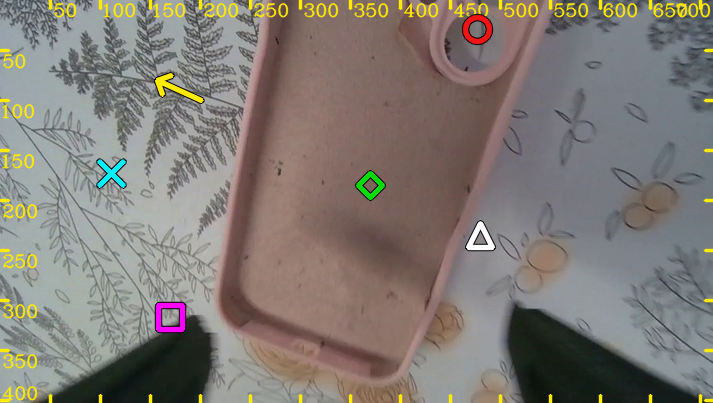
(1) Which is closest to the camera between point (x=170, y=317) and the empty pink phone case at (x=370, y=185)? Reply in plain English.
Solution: The empty pink phone case at (x=370, y=185) is nearer.
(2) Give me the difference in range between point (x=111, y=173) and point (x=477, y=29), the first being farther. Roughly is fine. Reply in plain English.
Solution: Close to 3 centimetres.
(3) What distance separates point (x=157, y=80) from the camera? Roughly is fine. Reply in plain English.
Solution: Looks like 13 centimetres.
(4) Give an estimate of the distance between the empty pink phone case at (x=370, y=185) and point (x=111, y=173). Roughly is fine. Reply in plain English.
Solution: 10 centimetres or so.
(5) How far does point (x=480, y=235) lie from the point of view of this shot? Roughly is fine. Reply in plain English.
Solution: 12 centimetres.
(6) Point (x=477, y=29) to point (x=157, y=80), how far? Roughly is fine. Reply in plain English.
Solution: About 11 centimetres apart.
